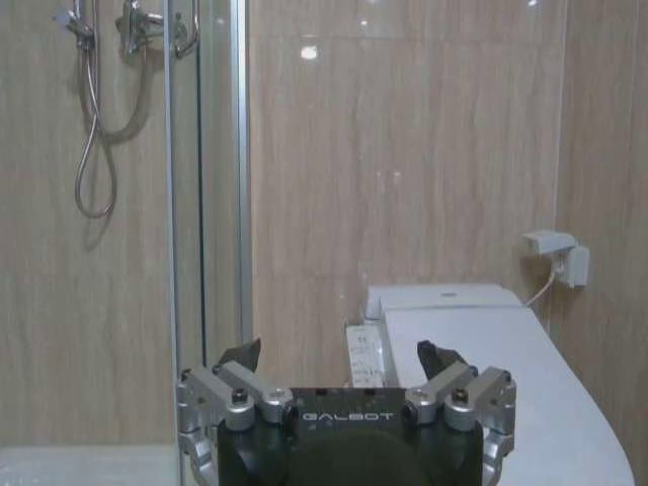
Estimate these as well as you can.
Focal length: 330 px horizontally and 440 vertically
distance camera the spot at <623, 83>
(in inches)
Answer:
Somewhere near 35.2 inches.
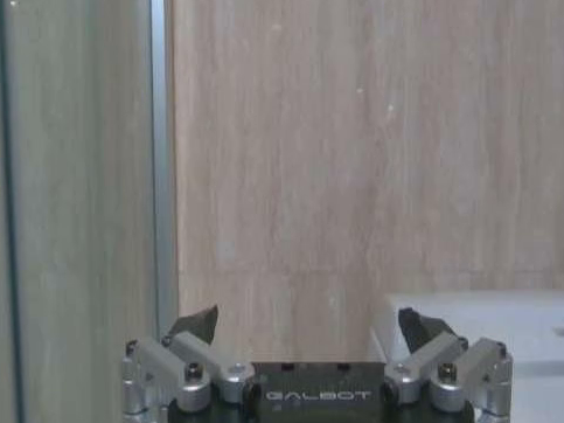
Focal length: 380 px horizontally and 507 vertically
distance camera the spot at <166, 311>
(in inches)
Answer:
Somewhere near 28.2 inches.
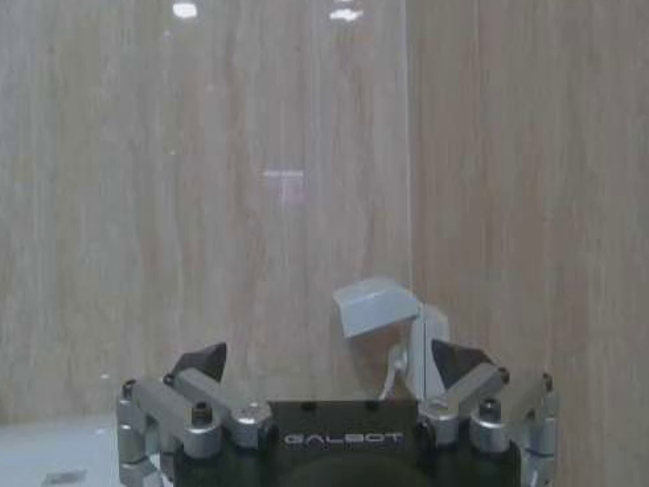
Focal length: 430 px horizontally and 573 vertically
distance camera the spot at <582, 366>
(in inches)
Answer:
Somewhere near 14.6 inches.
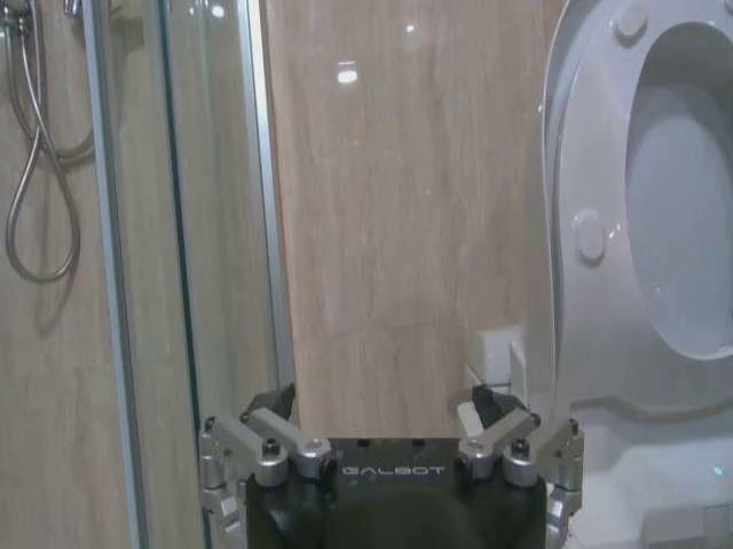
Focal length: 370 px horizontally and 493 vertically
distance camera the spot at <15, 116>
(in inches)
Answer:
Somewhere near 31.0 inches.
